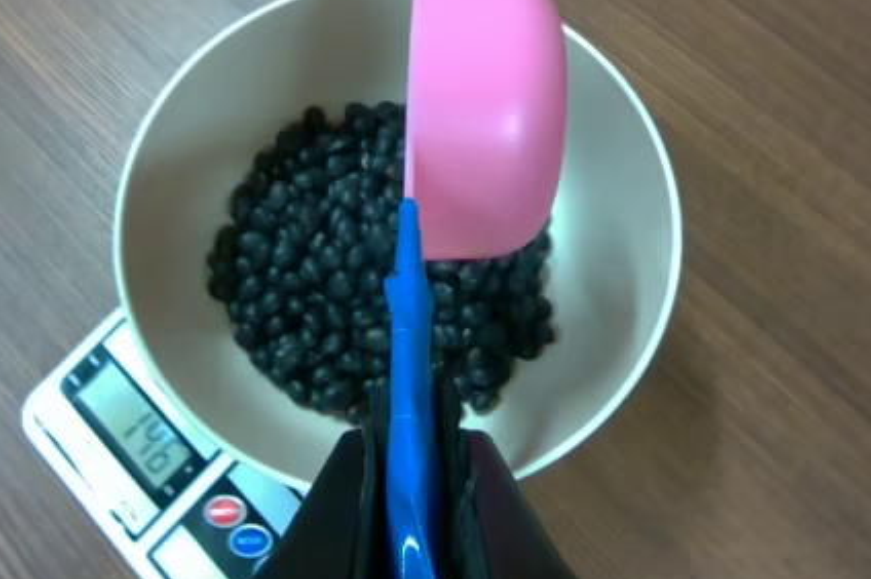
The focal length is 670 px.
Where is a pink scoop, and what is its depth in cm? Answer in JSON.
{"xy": [489, 81], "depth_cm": 13.7}
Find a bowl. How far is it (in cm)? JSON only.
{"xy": [315, 50], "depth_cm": 24.1}
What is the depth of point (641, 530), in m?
0.260
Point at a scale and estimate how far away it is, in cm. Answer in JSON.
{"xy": [192, 512], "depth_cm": 24.6}
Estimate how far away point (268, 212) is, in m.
0.243
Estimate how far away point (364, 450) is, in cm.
8.4
